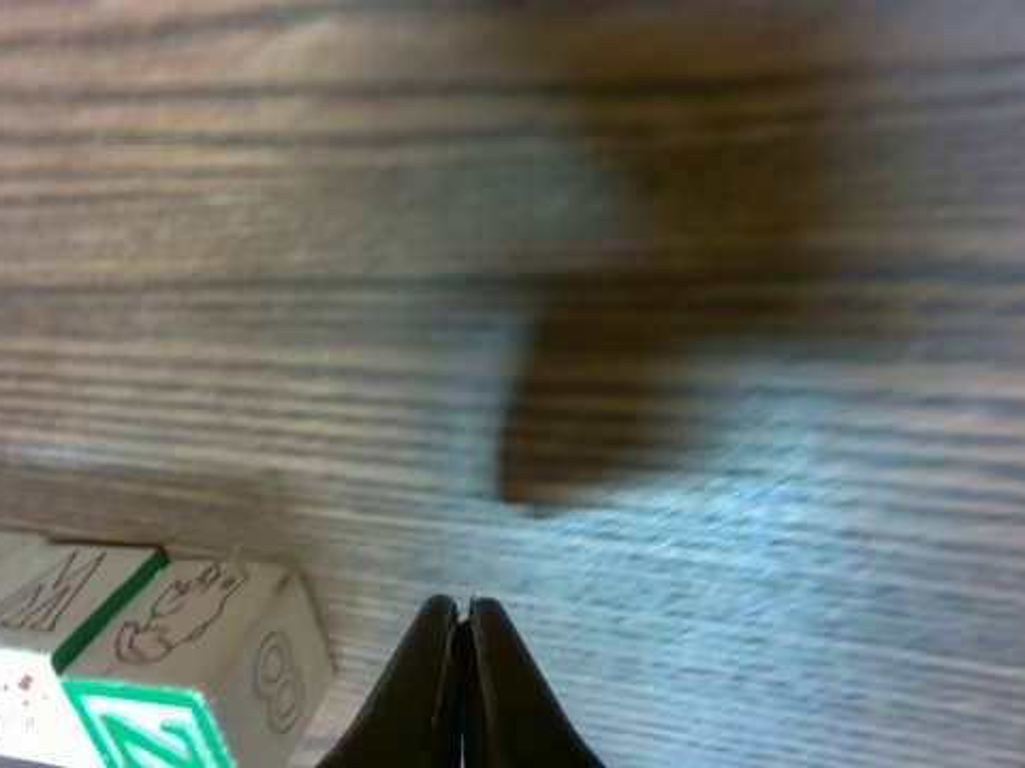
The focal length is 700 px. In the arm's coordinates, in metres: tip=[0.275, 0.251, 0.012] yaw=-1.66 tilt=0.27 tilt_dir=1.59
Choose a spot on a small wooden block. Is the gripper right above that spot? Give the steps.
Small wooden block: at (197, 683)
Going straight down, the gripper lands at: (493, 539)
Error right in the picture ≈ -0.040 m
Error up in the picture ≈ -0.016 m
Picture right, in the arm's axes = (cos(yaw), sin(yaw)) = (cos(-1.66), sin(-1.66)) = (-0.089, -0.996)
Picture up, in the arm's axes = (-sin(yaw), cos(yaw)) = (0.996, -0.089)
Move = error right * picture right + error up * picture up = -0.040 * (-0.089, -0.996) + (-0.016) * (0.996, -0.089) = (-0.012, 0.041) m
Target = tip + move = (0.275, 0.251) + (-0.012, 0.041) = (0.263, 0.292) m
Length of the move = sqrt((-0.012)^2 + 0.041^2) = 0.043 m
Lined up (within 0.02 m)? 0.043 >= 0.02, so no
